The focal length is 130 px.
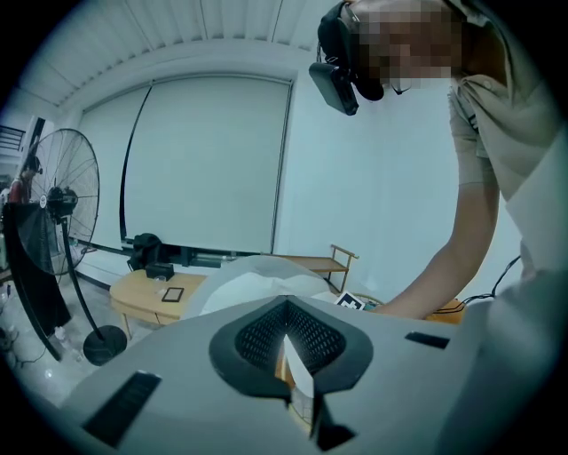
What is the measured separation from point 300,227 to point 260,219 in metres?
0.395

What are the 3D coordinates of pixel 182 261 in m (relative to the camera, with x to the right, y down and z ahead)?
(-1.093, 0.368, 1.206)

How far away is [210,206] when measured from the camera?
45.83 inches

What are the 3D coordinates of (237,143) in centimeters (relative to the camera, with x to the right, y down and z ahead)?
(-45.4, -80.7, 112.6)

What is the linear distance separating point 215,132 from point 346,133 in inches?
52.69

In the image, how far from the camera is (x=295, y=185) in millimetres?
1146

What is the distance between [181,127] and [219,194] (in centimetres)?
84.6

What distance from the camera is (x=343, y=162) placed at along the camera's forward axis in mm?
1211

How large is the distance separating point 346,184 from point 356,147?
446mm

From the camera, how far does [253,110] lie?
1.097 meters

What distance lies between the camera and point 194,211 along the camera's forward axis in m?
1.136

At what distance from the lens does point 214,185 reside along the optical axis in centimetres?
114.2

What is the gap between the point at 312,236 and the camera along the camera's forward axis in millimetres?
1249

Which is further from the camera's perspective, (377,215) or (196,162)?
(377,215)

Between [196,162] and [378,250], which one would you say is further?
[378,250]

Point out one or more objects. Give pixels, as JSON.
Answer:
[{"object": "low wooden table", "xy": [146, 299]}, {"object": "black pedestal fan", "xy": [56, 202]}]

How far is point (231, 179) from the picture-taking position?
3.837ft
